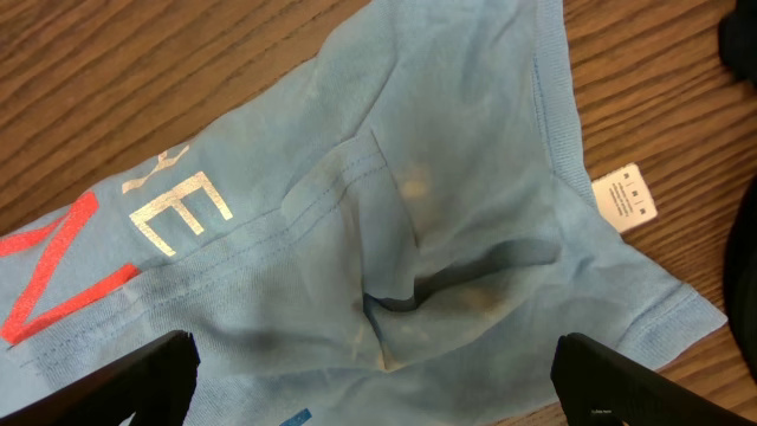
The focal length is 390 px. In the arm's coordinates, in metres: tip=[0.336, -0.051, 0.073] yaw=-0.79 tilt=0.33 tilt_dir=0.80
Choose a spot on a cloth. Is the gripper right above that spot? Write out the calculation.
Cloth: at (374, 246)
Going straight down, the gripper lands at: (376, 279)
Error right in the image ≈ -0.001 m
Error up in the image ≈ 0.013 m
Image right, in the arm's axes = (cos(yaw), sin(yaw)) = (cos(-0.79), sin(-0.79)) = (0.704, -0.710)
Image up, in the arm's axes = (-sin(yaw), cos(yaw)) = (0.710, 0.704)
Move = error right × image right + error up × image up = -0.001 × (0.704, -0.710) + 0.013 × (0.710, 0.704) = (0.009, 0.010) m
Target = tip + move = (0.336, -0.051) + (0.009, 0.010) = (0.345, -0.041) m
Distance to move = √(0.009² + 0.010²) = 0.013 m
Lined up (within 0.02 m)? 0.013 < 0.02, so yes
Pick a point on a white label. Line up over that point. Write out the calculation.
White label: at (621, 191)
Going straight down, the gripper lands at: (376, 279)
Error right in the image ≈ 0.109 m
Error up in the image ≈ 0.037 m
Image right, in the arm's axes = (cos(yaw), sin(yaw)) = (cos(-0.79), sin(-0.79)) = (0.704, -0.710)
Image up, in the arm's axes = (-sin(yaw), cos(yaw)) = (0.710, 0.704)
Move = error right × image right + error up × image up = 0.109 × (0.704, -0.710) + 0.037 × (0.710, 0.704) = (0.103, -0.051) m
Target = tip + move = (0.336, -0.051) + (0.103, -0.051) = (0.439, -0.102) m
Distance to move = √(0.103² + (-0.051)²) = 0.115 m
Lined up already (within 0.02 m)? 0.115 ≥ 0.02, so no
